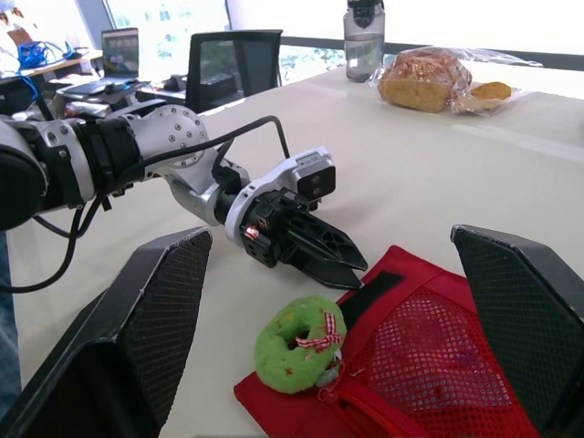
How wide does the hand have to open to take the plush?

Around 7.1 cm

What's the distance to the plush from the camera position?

Around 22.7 cm

